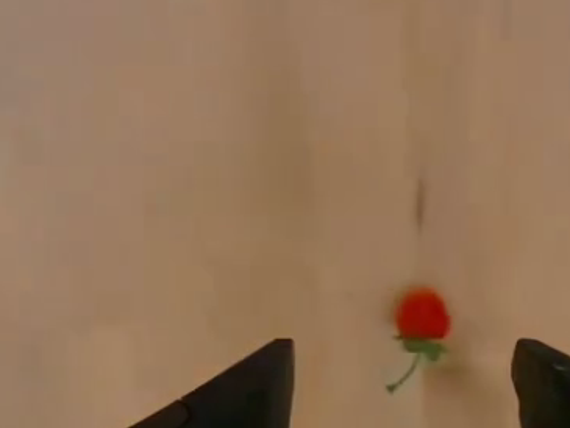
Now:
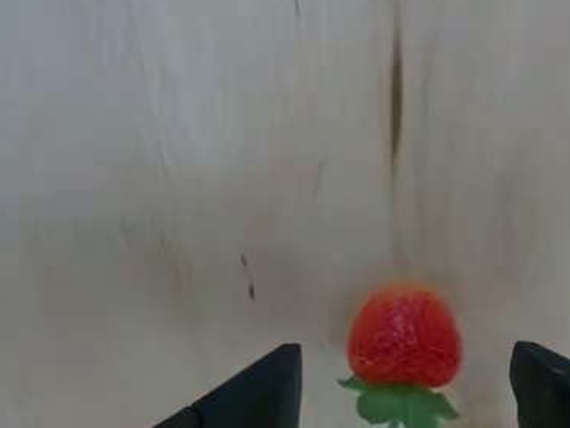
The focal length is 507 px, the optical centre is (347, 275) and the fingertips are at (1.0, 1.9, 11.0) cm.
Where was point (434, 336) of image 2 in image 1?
[438, 315]
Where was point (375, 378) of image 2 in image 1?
[410, 330]
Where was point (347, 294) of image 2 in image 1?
[392, 289]
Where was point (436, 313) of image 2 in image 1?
[439, 304]
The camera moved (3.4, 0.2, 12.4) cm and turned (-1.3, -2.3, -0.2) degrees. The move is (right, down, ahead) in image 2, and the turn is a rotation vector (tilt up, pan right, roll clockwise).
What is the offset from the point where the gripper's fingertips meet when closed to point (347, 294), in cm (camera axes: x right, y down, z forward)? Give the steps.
Match in image 1: (392, 289)
Lens distortion: small
With the camera's turn undone = (392, 289) rotated by (1.3, 2.3, 0.2) degrees = (413, 278)
Disparity in x = 413 - 347 = 66 px
Pixels from centre = 413 - 347 = 66 px
Depth = (focal length × move right - pixels from centre × move ahead) / disparity = (507 × 3.4 - 66 × 12.4) / 66 = (1723.8 - 818.4) / 66 = 905.4 / 66 = 13.7 cm
Right of the camera = (x - centre x) × depth / focal length = (347 - 347) × 13.7 / 507 = 0.0 cm
Down from the camera = (y - centre y) × depth / focal length = (294 - 275) × 13.7 / 507 = 0.5 cm
From the fingertips = (right, down, depth) - fingertips = (0.0, 0.5, 13.7) - (1.0, 1.9, 11.0) = (-1.0, -1.4, 2.7) cm
Is that point where the fingertips would close? no
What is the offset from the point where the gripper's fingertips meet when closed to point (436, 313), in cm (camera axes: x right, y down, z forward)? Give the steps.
Match in image 1: (439, 304)
Lens distortion: small
With the camera's turn undone = (439, 304) rotated by (1.3, 2.3, 0.2) degrees = (460, 293)
Disparity in x = 460 - 436 = 24 px
Pixels from centre = 460 - 347 = 113 px
Depth = (focal length × move right - pixels from centre × move ahead) / disparity = (507 × 3.4 - 113 × 12.4) / 24 = (1723.8 - 1401.2) / 24 = 322.6 / 24 = 13.4 cm
Right of the camera = (x - centre x) × depth / focal length = (436 - 347) × 13.4 / 507 = 2.4 cm
Down from the camera = (y - centre y) × depth / focal length = (313 - 275) × 13.4 / 507 = 1.0 cm
From the fingertips = (right, down, depth) - fingertips = (2.4, 1.0, 13.4) - (1.0, 1.9, 11.0) = (1.4, -0.9, 2.4) cm
Is that point where the fingertips would close? no
